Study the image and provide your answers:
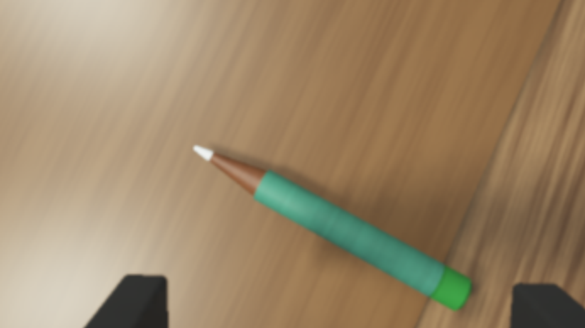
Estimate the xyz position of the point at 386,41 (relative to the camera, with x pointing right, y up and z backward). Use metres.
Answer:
(0.028, 0.037, -0.161)

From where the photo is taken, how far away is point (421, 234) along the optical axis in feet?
0.517

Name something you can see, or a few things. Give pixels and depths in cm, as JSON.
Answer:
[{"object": "pen", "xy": [349, 232], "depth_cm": 15.0}]

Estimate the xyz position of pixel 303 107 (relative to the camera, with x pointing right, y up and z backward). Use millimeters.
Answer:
(3, 17, -163)

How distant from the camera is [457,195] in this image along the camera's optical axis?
0.515 ft

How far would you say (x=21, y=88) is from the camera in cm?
17.2

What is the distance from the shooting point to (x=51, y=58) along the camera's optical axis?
17.1cm

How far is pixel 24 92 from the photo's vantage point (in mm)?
172

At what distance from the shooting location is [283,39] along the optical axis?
0.538ft

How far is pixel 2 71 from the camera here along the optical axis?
17.3 centimetres

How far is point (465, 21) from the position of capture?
15.9cm
